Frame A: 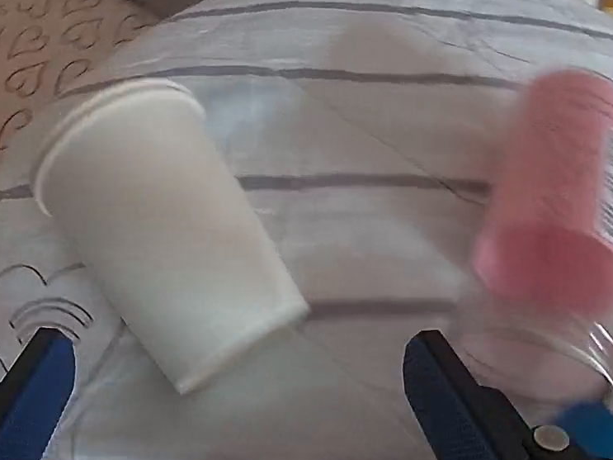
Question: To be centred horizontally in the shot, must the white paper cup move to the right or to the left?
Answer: right

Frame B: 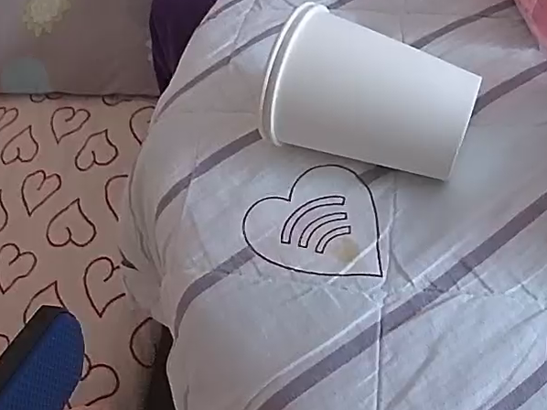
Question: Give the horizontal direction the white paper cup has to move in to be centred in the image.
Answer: left

